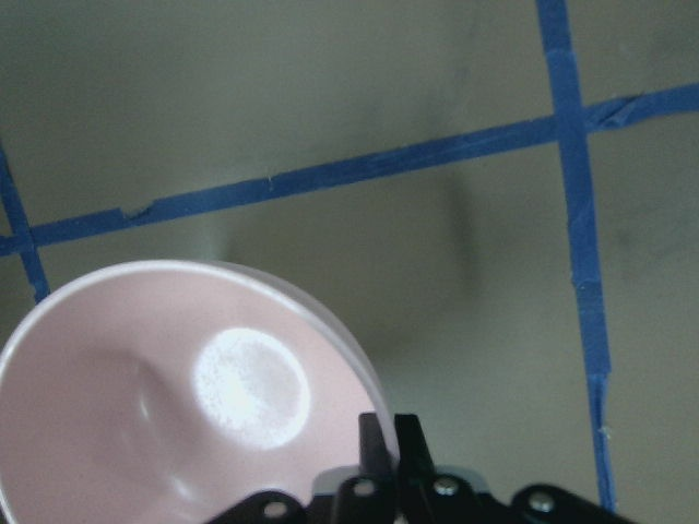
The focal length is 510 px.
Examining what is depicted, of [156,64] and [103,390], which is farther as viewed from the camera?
[156,64]

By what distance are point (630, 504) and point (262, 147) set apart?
0.22m

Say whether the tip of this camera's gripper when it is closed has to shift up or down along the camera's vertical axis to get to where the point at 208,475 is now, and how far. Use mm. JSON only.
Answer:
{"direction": "down", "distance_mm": 21}

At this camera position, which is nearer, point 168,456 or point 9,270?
point 168,456

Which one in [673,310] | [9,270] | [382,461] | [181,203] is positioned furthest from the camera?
[9,270]

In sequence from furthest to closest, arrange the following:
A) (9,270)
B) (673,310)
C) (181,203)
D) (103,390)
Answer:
(9,270) → (181,203) → (673,310) → (103,390)

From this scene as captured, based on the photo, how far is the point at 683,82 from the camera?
0.577ft

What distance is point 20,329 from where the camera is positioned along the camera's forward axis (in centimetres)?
13.8

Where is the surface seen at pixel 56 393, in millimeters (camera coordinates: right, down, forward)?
(-92, 41, 158)

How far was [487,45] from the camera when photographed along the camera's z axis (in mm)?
184

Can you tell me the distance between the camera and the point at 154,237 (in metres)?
0.23

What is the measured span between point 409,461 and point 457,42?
145 mm

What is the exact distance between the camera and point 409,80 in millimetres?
191

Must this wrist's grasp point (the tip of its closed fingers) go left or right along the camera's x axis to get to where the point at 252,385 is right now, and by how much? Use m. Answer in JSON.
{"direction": "left", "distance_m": 0.049}

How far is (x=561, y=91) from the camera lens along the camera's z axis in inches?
7.21

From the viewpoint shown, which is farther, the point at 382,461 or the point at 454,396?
the point at 454,396

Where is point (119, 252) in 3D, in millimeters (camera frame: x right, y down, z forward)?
(-105, -5, 230)

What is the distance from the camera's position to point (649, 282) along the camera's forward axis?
0.19 metres

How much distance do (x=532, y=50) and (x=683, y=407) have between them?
0.15 metres

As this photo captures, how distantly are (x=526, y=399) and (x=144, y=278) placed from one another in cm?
15.8

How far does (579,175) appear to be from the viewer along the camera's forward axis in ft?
0.62

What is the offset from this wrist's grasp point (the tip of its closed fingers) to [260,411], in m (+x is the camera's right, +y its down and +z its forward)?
(-0.046, -0.002, 0.031)

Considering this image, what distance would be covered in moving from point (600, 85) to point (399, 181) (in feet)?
0.26

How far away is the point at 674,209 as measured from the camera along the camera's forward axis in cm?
18.6

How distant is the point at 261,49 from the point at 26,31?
10.4 centimetres

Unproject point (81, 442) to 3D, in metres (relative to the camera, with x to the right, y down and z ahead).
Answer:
(-0.089, 0.059, 0.166)

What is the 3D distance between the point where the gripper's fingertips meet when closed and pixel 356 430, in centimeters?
1.8
